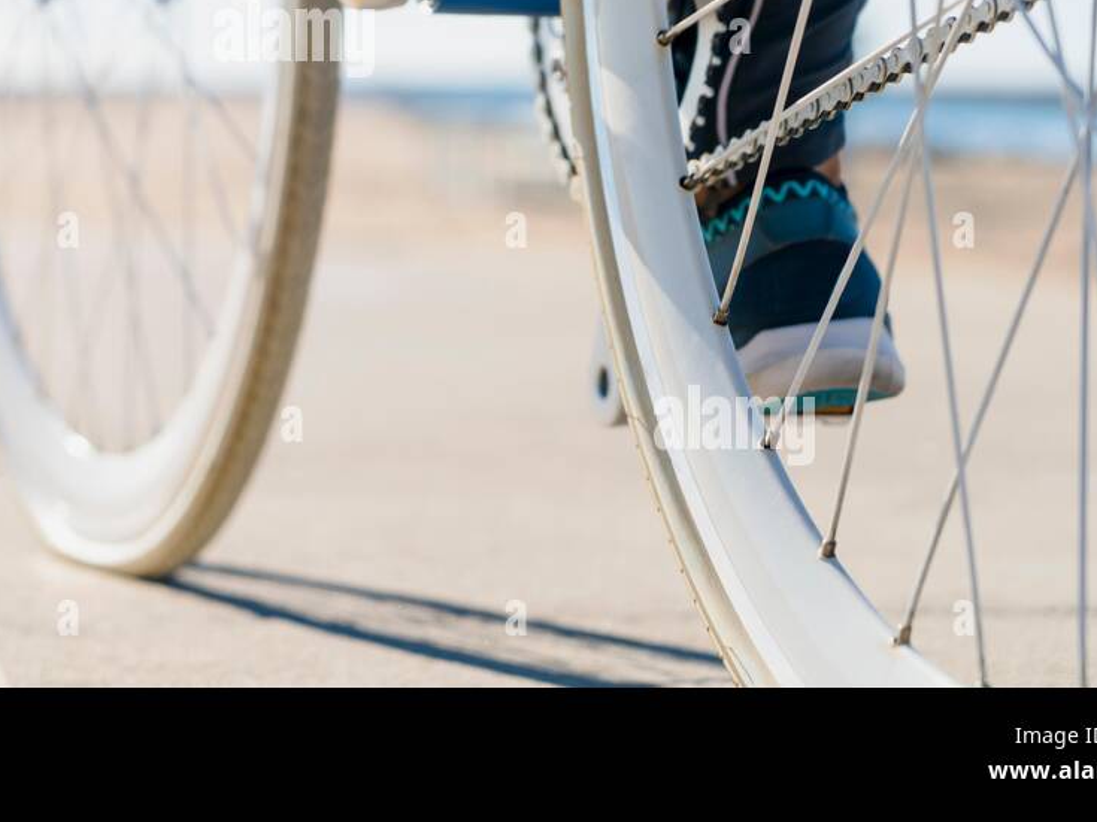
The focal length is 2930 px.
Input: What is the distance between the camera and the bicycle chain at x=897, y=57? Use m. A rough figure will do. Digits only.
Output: 1.16
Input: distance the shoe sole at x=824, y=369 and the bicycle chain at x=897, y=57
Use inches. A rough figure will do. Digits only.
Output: 6
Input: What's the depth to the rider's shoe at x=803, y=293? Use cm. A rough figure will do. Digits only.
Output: 126
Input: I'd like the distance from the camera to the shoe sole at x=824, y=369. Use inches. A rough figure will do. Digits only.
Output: 48
